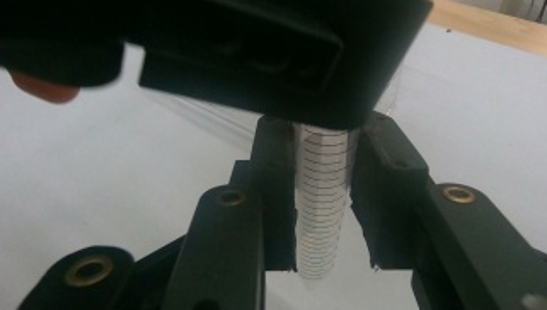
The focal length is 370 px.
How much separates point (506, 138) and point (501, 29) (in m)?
0.189

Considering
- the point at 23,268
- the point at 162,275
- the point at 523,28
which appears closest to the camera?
the point at 162,275

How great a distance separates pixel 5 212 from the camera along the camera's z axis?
0.747 ft

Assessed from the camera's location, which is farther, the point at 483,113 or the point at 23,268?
the point at 483,113

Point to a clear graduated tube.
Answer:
(322, 203)

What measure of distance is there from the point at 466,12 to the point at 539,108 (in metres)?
0.182

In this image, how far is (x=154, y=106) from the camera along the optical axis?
285mm

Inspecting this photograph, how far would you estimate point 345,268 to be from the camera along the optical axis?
19.0 centimetres

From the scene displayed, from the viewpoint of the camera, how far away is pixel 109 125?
274 millimetres

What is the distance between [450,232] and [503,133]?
224mm

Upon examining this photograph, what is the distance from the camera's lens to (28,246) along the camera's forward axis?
0.211 meters

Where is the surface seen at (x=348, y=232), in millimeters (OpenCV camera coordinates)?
(42, 43, 204)

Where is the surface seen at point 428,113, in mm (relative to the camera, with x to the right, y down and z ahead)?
(113, -30, 261)

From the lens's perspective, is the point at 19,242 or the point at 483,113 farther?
the point at 483,113

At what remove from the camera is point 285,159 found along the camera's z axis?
79 millimetres

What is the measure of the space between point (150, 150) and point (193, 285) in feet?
0.703

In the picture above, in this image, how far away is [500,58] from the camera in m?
0.297

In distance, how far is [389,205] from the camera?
0.077 metres
